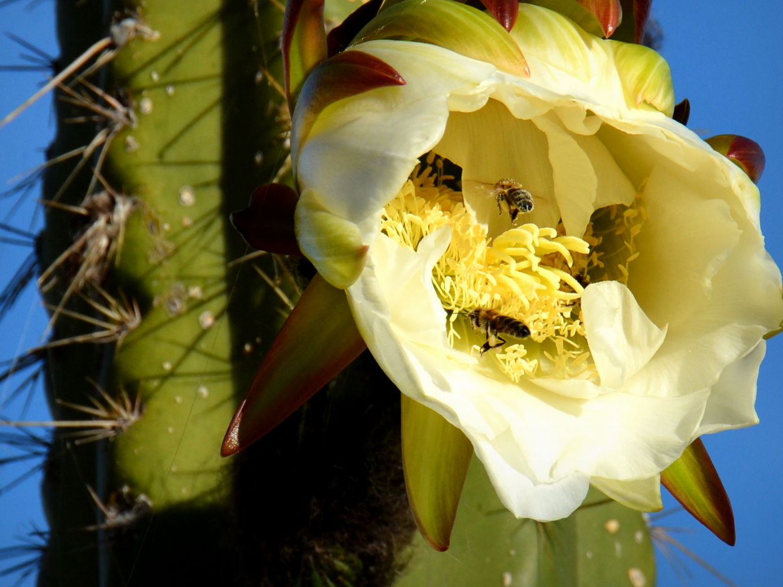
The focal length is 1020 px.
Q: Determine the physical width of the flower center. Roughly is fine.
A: 5 centimetres.
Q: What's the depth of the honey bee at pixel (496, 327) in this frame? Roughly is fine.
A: 22 centimetres.
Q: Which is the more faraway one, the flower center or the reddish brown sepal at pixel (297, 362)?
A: The flower center.
